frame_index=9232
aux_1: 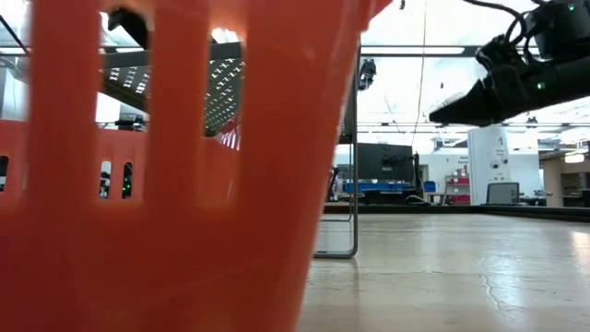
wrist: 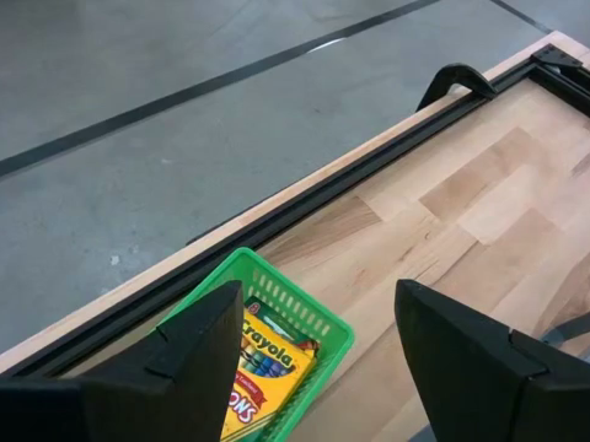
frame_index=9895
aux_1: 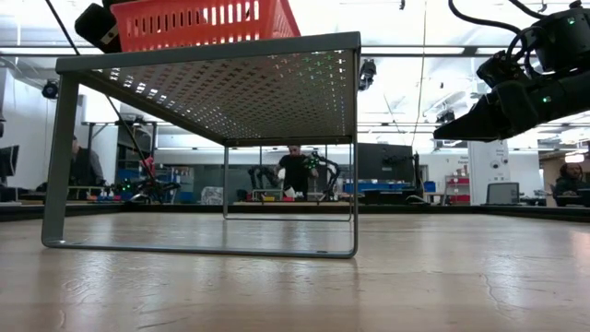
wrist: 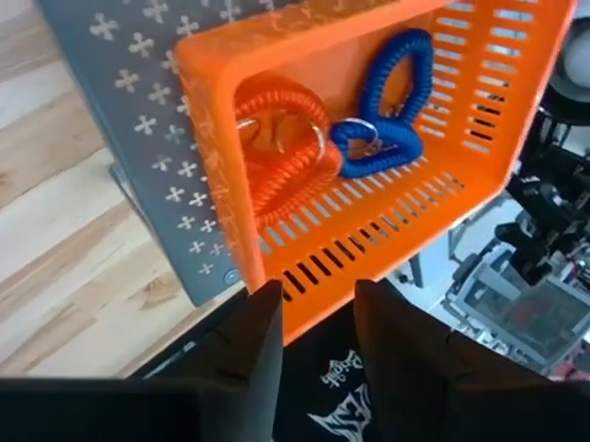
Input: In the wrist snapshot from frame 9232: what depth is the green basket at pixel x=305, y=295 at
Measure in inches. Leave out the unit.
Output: 11.8
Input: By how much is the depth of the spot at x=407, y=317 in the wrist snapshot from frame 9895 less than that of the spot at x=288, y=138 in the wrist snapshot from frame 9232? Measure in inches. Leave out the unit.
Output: 61.7
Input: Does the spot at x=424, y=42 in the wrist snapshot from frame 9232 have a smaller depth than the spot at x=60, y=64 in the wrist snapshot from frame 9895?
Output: no
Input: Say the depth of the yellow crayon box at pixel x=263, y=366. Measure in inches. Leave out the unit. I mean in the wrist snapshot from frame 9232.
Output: 11.4
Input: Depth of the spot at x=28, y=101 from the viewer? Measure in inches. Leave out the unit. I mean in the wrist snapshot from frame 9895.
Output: 8.8
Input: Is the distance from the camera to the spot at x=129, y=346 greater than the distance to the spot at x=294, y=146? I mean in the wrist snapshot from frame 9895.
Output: yes
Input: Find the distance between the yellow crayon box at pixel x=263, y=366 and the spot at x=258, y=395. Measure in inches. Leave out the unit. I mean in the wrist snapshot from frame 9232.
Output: 0.8
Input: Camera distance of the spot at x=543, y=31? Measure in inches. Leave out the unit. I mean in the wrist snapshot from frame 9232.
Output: 97.4
